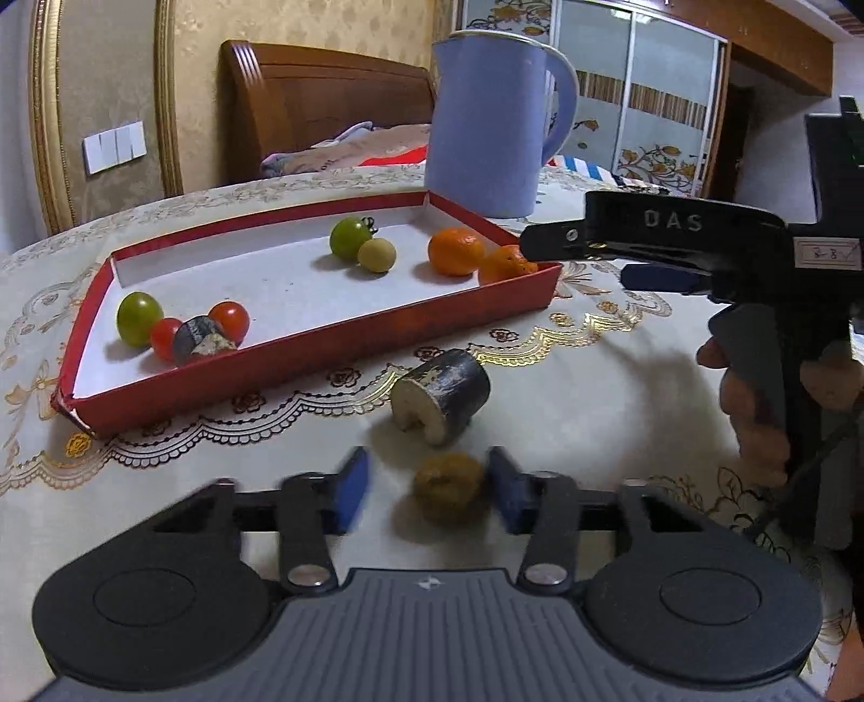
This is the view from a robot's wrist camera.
Pulled directly away from the camera, would the small green fruit located at column 376, row 254 lead the way ahead of the green tomato located at column 139, row 310?

yes

If the arm drove the camera straight at either of the green tomato located at column 139, row 310 or the small green fruit located at column 376, row 254 at the same speed, which would leave less time to stop before impact?

the green tomato

Is the strip of image to the left of the green tomato located at column 139, row 310 narrower than the strip to its right?

yes

Which way should the wrist shift in the image, right or left, to go from hovering above the green tomato located at column 139, row 310 to hovering above the small green fruit located at column 376, row 254?

right

